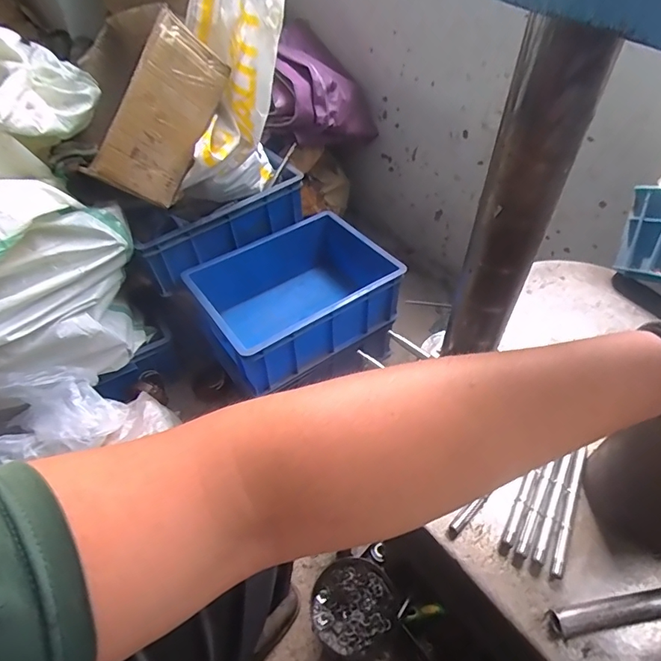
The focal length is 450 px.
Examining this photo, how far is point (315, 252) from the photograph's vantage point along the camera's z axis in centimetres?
110.4

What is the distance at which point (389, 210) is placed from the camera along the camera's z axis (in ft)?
4.63

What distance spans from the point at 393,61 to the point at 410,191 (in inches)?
13.06

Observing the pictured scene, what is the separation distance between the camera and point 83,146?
2.735 feet

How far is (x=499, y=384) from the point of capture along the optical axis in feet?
0.81

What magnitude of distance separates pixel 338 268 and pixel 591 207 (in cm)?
56.6

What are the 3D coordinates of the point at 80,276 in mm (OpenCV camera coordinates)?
(-457, -99, 820)

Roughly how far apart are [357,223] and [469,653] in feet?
3.88

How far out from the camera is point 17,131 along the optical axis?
768 mm

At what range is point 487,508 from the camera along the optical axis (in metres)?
0.46

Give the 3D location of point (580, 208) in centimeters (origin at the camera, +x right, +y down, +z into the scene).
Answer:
(52.9, -25.9, 94.9)

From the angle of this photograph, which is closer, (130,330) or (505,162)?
(505,162)

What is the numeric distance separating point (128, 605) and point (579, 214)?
1047 mm

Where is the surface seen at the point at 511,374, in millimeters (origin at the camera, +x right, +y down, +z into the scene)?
(101, 25, 251)

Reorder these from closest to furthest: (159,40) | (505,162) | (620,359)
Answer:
(620,359) → (505,162) → (159,40)

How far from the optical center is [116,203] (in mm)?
857

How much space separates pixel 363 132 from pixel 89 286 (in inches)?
32.16

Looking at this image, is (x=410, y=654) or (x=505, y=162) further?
(x=410, y=654)

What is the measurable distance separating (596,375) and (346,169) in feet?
3.94

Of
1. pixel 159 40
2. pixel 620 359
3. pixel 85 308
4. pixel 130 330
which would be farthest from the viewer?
pixel 130 330

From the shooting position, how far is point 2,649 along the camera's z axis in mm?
172

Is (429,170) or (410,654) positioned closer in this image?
(410,654)

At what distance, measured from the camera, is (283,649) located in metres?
0.75
